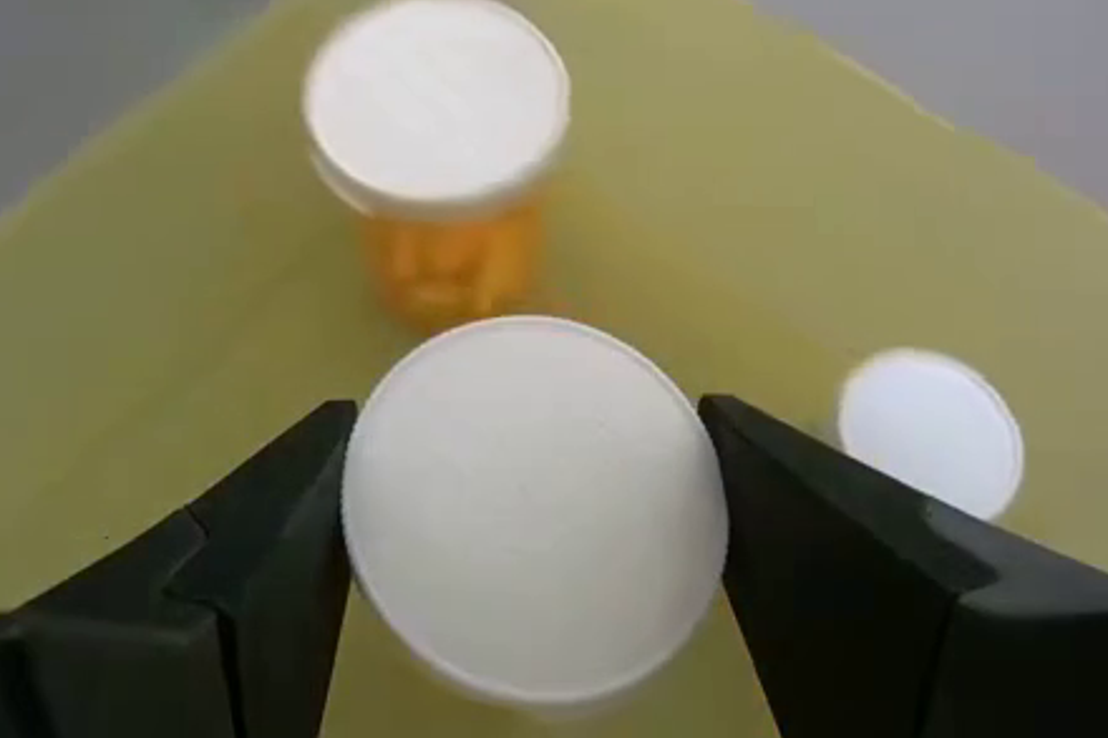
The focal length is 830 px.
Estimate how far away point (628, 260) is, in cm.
19.8
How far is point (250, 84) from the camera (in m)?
0.230
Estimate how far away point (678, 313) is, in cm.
19.1
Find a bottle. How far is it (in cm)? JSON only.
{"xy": [532, 505], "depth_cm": 9.5}
